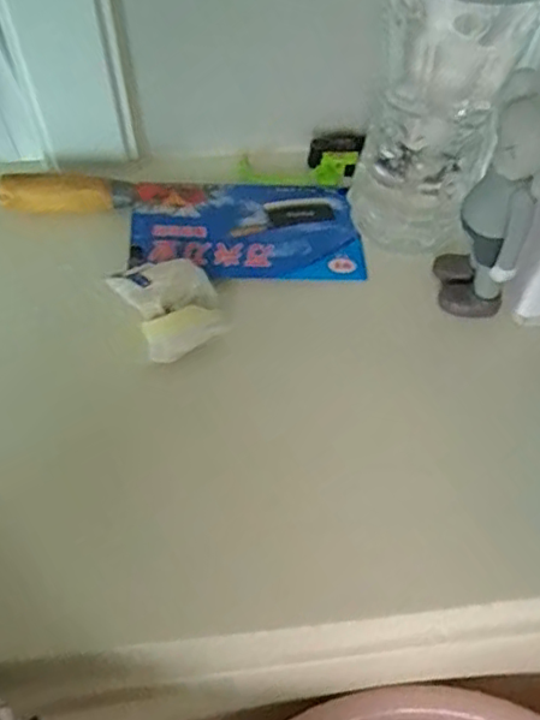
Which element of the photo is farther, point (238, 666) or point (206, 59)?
point (206, 59)

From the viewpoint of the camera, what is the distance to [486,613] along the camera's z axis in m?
0.44

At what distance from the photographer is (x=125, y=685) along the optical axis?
421 millimetres

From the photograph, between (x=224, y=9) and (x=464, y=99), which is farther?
(x=224, y=9)

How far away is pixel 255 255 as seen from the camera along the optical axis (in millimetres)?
538

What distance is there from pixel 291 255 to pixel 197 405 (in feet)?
0.44

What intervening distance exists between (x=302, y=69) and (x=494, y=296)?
0.27m

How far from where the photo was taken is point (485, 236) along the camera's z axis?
17.82 inches

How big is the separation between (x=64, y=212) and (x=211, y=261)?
0.13 meters

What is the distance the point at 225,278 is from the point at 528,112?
0.807 ft

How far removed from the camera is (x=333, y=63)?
612 mm

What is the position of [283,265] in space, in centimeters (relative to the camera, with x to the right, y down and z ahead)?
(1.0, -7.3, 54.0)

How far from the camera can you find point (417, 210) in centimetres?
51.5

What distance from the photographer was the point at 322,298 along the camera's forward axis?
1.765 feet

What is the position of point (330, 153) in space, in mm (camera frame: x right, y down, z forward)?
(50, -172, 577)

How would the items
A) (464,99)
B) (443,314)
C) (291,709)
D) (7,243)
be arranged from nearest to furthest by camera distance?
(464,99)
(291,709)
(443,314)
(7,243)

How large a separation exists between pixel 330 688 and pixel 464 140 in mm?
367

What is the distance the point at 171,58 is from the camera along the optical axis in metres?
0.56

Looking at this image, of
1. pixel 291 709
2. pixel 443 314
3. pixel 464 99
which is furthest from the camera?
pixel 443 314

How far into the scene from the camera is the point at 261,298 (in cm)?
52.9

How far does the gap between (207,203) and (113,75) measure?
4.66 inches

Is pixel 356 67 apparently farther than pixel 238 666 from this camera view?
Yes

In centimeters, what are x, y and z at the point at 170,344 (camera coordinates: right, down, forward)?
(-6.7, -1.1, 48.6)
